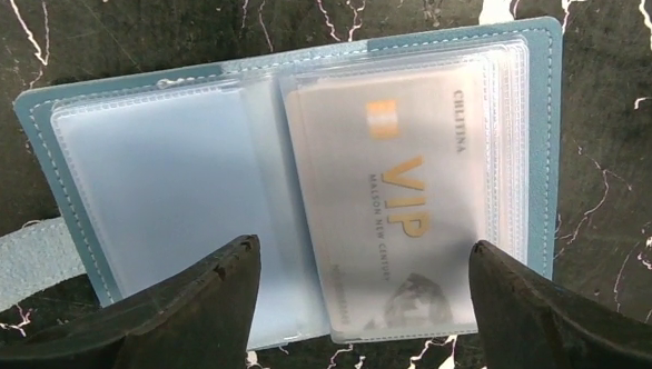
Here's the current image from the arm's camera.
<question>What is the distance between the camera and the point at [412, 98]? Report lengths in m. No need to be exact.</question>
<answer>0.13 metres</answer>
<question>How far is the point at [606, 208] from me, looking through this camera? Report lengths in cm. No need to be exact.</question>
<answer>17 centimetres</answer>
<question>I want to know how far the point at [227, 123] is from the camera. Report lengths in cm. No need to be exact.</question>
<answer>14 centimetres</answer>
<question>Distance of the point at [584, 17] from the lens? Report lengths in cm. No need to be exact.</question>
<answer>14 centimetres</answer>
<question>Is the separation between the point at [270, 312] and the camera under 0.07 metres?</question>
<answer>no</answer>
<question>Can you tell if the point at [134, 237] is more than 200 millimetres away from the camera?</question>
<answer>no</answer>
